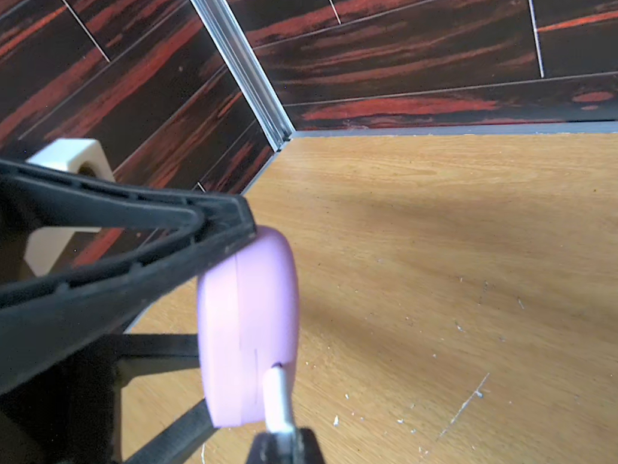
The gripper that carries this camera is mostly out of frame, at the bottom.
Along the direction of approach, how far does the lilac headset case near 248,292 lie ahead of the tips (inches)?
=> About 0.8 in
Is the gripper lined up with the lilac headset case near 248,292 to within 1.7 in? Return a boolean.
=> True
